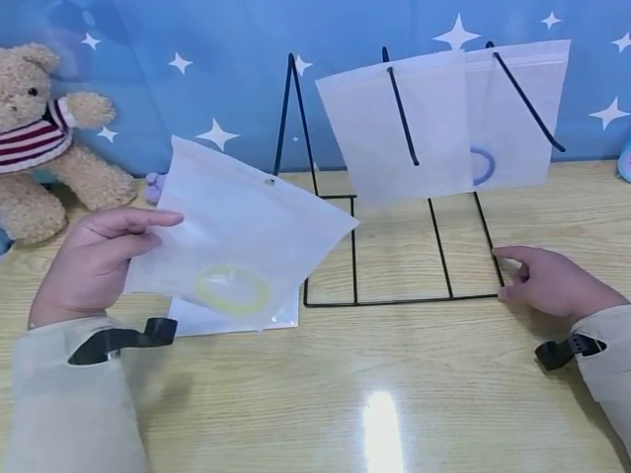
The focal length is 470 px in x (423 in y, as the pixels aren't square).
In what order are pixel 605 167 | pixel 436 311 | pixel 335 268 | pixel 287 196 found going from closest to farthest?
1. pixel 287 196
2. pixel 436 311
3. pixel 335 268
4. pixel 605 167

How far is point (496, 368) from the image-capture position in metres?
0.522

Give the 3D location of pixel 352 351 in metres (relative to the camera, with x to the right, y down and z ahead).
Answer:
(0.045, 0.147, 0.559)

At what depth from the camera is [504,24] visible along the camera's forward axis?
0.560 metres

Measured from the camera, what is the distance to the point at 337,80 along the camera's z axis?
476mm

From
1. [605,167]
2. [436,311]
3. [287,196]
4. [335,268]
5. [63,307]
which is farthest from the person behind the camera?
[605,167]

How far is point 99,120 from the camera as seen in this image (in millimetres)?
693

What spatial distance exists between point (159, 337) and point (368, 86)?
33.9 centimetres

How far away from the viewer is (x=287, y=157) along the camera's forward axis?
0.711 m

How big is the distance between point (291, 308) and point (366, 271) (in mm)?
112

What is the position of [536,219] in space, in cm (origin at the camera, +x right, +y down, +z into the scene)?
(33.0, -2.7, 66.2)

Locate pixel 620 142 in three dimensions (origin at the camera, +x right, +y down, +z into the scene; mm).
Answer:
(495, -167, 685)

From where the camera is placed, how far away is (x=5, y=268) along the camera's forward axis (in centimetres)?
70.6

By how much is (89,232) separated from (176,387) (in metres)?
0.221

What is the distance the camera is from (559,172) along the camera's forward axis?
0.722 m

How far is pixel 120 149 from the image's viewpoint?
75.8cm

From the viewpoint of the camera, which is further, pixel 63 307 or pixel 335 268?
pixel 335 268

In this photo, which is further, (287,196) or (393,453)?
(393,453)

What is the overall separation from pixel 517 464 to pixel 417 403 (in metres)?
0.112

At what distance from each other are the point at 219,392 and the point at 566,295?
394 millimetres

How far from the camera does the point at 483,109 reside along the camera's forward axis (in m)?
0.525

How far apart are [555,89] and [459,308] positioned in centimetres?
31.3

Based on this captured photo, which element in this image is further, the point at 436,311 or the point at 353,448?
the point at 436,311
